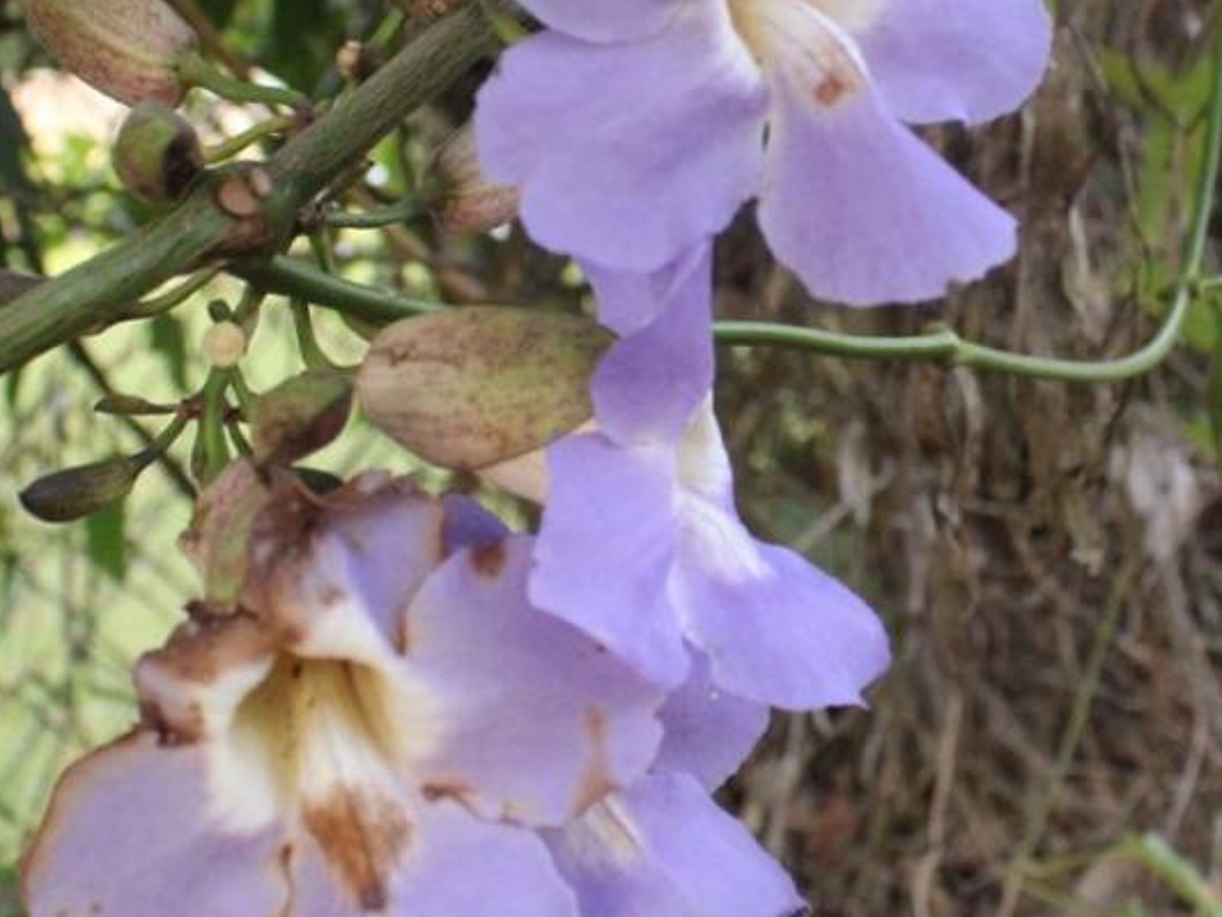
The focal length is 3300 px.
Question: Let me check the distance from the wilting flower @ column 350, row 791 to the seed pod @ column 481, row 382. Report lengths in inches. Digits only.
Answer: 2.0

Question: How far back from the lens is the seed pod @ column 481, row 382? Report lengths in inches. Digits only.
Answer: 15.8

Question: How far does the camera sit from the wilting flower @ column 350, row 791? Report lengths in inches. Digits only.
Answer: 15.7

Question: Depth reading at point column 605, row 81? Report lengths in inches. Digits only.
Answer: 15.4

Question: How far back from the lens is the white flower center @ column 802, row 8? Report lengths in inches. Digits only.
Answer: 16.5

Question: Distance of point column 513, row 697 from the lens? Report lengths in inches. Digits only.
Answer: 15.4

